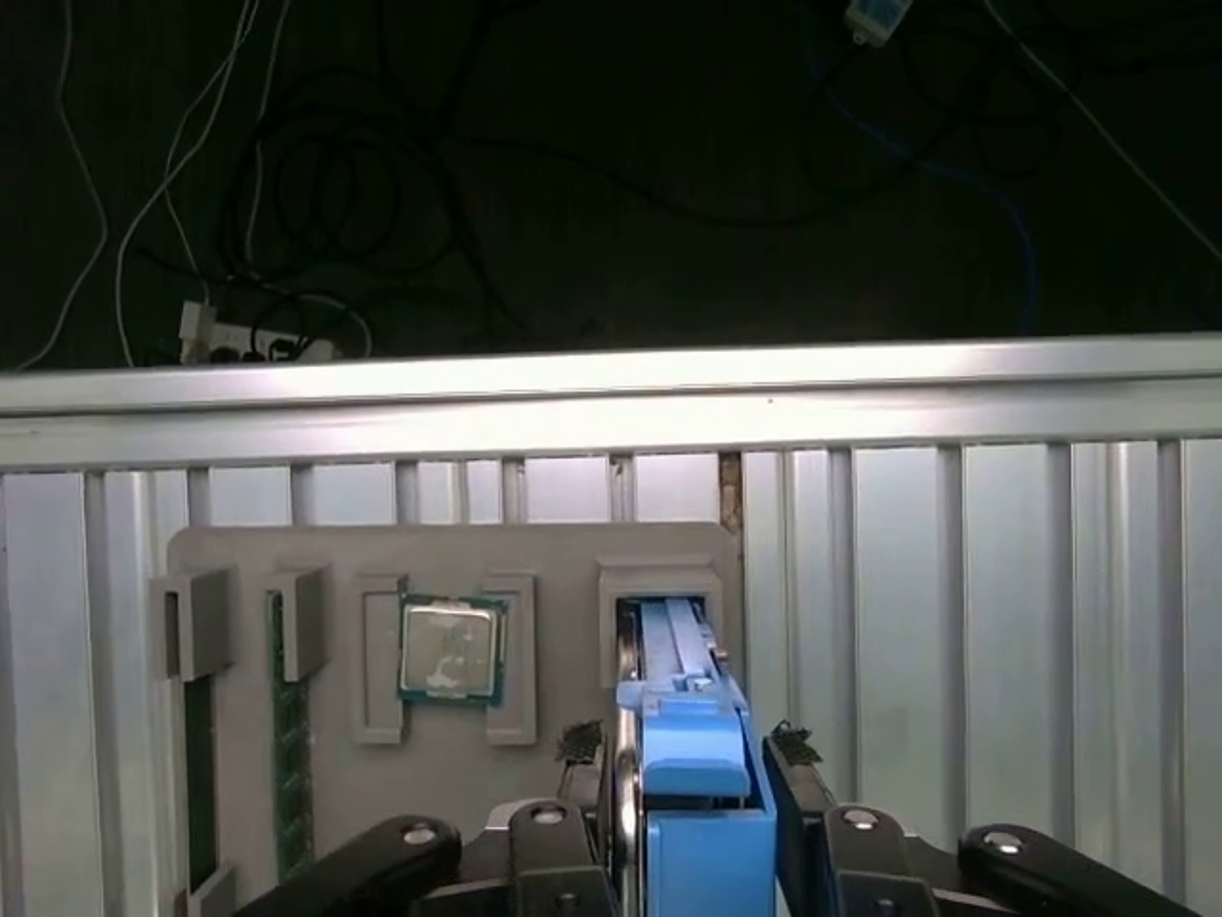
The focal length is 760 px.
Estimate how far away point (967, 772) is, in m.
0.276
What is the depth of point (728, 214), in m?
1.084
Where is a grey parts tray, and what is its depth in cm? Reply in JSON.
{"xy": [573, 553], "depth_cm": 27.0}
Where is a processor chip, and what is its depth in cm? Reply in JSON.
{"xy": [449, 648], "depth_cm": 25.9}
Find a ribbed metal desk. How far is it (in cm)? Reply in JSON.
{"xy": [953, 633], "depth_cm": 27.5}
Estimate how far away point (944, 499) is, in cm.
27.4
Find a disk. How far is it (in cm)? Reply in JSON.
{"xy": [695, 824], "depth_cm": 11.9}
